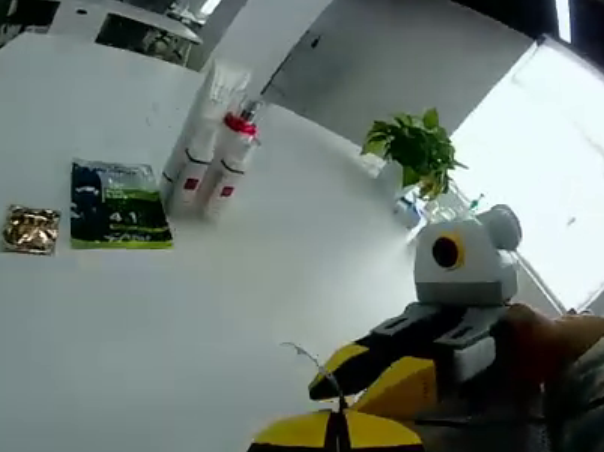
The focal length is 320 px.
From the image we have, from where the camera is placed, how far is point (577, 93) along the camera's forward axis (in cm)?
167.2

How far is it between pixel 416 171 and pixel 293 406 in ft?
3.17

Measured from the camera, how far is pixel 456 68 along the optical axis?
2329 millimetres

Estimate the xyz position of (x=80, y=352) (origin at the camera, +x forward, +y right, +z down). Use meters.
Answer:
(0.182, -0.170, 0.087)

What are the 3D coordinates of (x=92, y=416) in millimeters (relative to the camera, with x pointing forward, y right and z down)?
(151, -148, 121)

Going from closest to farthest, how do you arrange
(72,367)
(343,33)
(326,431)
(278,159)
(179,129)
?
(326,431), (72,367), (179,129), (278,159), (343,33)

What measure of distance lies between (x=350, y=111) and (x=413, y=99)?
0.64 m

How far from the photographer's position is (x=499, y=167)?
2117mm

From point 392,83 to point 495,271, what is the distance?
2.96 metres

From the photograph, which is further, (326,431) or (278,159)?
(278,159)

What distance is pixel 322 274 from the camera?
1.538ft

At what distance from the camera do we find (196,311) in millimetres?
282

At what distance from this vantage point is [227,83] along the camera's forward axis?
322 mm

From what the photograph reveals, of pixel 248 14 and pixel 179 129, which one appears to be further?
pixel 248 14

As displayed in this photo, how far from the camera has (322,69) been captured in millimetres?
3184

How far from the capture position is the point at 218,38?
229.3 centimetres

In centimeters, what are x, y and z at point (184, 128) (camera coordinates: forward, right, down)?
(33.9, -13.7, -11.5)

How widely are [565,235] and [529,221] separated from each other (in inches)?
12.48

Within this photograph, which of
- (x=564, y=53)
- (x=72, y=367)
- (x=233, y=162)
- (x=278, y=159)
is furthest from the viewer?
(x=564, y=53)

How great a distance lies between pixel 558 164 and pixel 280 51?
2.57 meters

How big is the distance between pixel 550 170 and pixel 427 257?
8.070 feet

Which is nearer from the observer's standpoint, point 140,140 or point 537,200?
point 140,140

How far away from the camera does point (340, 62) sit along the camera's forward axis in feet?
10.01
